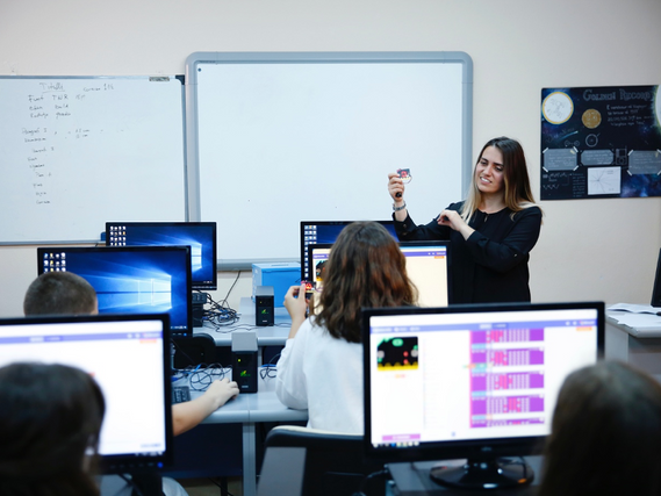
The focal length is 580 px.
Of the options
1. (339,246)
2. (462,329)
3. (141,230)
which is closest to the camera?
(462,329)

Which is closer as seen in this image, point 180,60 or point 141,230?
point 141,230

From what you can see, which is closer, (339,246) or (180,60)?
(339,246)

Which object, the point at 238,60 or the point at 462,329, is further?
the point at 238,60

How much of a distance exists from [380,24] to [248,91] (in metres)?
1.05

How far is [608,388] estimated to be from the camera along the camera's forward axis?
2.29 ft

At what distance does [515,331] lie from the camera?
4.20ft

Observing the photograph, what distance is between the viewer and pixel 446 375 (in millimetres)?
1263

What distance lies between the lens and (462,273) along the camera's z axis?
8.51 ft

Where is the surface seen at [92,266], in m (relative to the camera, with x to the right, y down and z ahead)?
(-0.95, 0.07, 2.29)

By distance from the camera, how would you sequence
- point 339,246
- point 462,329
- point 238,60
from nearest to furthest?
point 462,329
point 339,246
point 238,60

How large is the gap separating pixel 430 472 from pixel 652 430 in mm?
717

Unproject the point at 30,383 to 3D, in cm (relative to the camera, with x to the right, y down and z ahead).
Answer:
(-37, 17, 71)

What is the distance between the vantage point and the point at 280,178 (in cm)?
411

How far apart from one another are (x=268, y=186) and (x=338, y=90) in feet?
2.77

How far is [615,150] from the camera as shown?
4303 mm

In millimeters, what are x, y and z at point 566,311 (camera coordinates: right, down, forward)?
(528, 143, 1300)

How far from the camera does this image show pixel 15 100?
153 inches

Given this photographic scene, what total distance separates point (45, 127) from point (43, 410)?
3.74 metres

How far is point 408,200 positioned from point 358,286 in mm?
2767

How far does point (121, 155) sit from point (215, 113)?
717 mm

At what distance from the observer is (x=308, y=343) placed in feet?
5.27

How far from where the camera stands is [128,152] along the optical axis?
4.01 m
